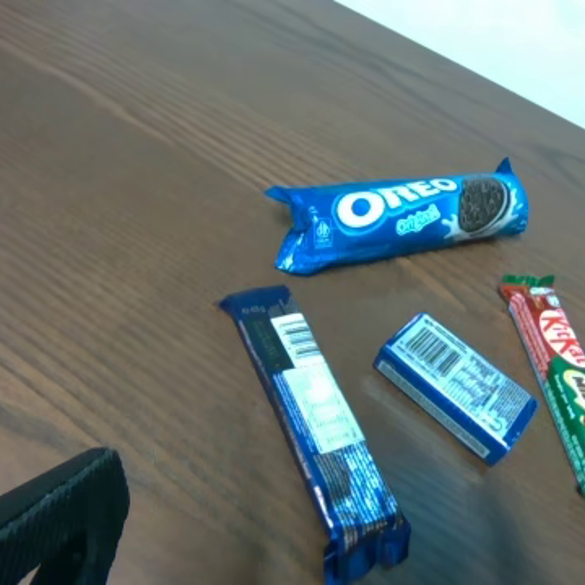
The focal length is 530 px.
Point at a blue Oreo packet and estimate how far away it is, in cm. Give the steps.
Pixel: (376, 220)
Endpoints: (395, 179), (404, 253)
Size in pixels = sqrt((404 - 395)^2 + (253 - 179)^2) = 75 px
True size: about 4.5 cm
Depth = focal length * true size / size in pixels = 530 * 4.5 / 75 = 31.8 cm
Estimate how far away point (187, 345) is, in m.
0.253
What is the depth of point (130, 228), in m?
0.289
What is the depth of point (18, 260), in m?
0.256
